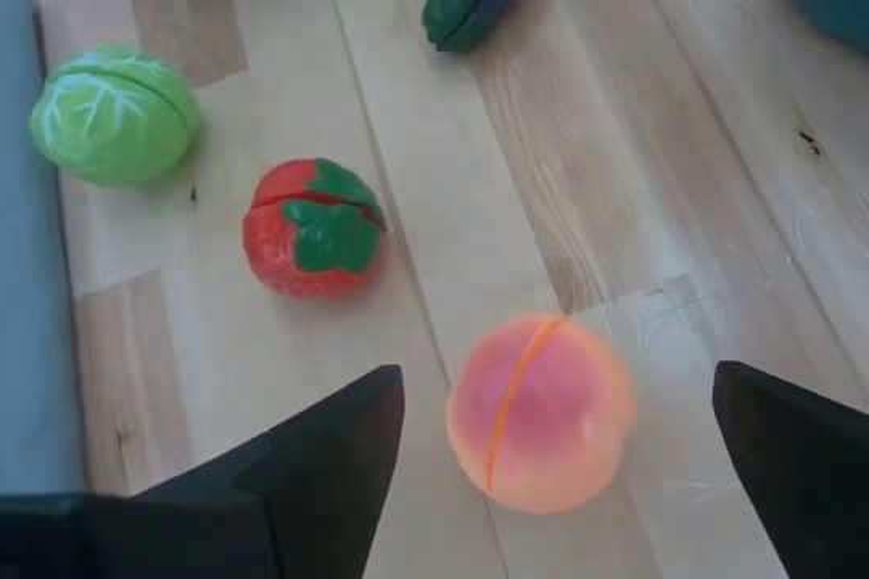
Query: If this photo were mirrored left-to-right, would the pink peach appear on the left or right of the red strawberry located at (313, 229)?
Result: left
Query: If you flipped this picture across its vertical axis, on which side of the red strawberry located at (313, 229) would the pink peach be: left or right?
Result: left
